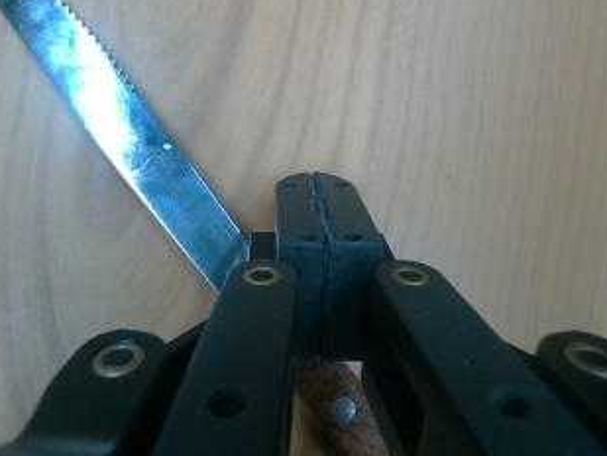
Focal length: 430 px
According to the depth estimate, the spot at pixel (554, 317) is 0.122 meters from the camera.
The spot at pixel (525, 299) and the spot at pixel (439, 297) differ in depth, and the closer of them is the spot at pixel (439, 297).
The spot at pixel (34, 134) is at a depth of 0.103 meters.
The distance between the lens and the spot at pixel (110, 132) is 0.106 meters.
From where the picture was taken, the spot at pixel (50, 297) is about 0.103 meters away.
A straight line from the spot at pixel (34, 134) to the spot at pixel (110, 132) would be 0.019 meters long.
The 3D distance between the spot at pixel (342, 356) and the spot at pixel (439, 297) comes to 0.023 meters.
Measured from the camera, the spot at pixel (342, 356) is 0.083 meters away.
